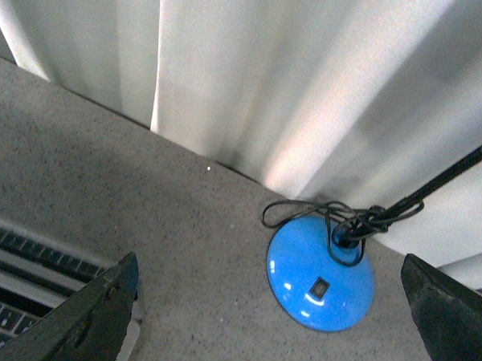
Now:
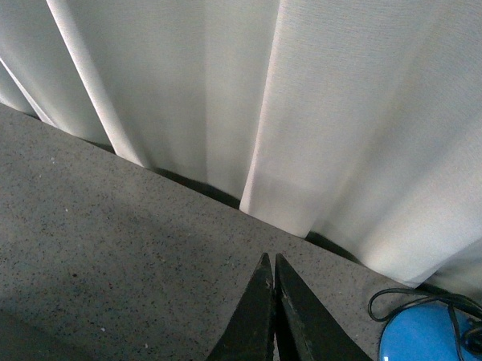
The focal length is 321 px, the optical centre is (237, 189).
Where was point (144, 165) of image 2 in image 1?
[49, 79]
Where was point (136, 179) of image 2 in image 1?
[39, 91]
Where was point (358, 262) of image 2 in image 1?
[258, 183]
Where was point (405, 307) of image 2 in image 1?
[293, 218]
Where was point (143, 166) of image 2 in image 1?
[48, 80]
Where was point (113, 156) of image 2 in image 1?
[14, 66]
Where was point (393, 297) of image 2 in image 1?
[284, 211]
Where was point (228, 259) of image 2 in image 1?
[134, 171]
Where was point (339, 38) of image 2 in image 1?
out of view
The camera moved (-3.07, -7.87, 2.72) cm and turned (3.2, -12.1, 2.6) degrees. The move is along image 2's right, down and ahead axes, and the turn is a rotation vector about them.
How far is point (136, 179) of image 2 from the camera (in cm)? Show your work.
Match in image 1: (39, 91)
Lens distortion: small
Corrected for the turn = (39, 91) rotated by (-3.2, 12.1, -2.6) degrees = (122, 125)
Disparity in y = 125 - 179 = -54 px
Pixels from centre = 125 - 189 = -64 px
Depth = (focal length * move down - pixels from centre * move ahead) / disparity = (321 * (-7.87) - (-64) * 2.72) / (-54) = (-2526.27 - (-174.08)) / (-54) = -2352.19 / (-54) = 43.6 cm
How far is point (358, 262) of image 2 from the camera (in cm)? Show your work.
Match in image 1: (258, 183)
Lens distortion: small
Corrected for the turn = (258, 183) rotated by (-3.2, 12.1, -2.6) degrees = (328, 199)
Disparity in y = 199 - 262 = -63 px
Pixels from centre = 199 - 189 = 10 px
Depth = (focal length * move down - pixels from centre * move ahead) / disparity = (321 * (-7.87) - 10 * 2.72) / (-63) = (-2526.27 - 27.2) / (-63) = -2553.47 / (-63) = 40.5 cm
